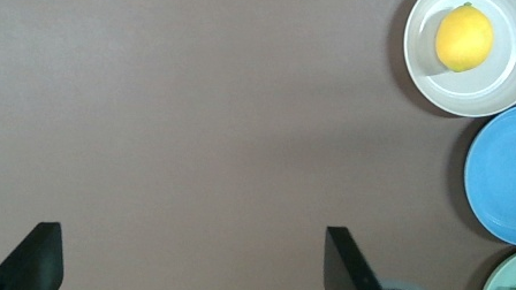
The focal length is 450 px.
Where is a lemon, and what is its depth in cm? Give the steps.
Position in the image: (465, 29)
Edges: (441, 61), (486, 16)
Apparent size = √((486 - 441)² + (61 - 16)²) = 64 px
True size ≈ 7.5 cm
Distance from the camera = focal length × true size / apparent size = 450 × 7.5 / 64 = 52.7 cm
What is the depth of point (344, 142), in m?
0.612
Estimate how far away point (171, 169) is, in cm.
60.0
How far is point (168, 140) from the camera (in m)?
0.598
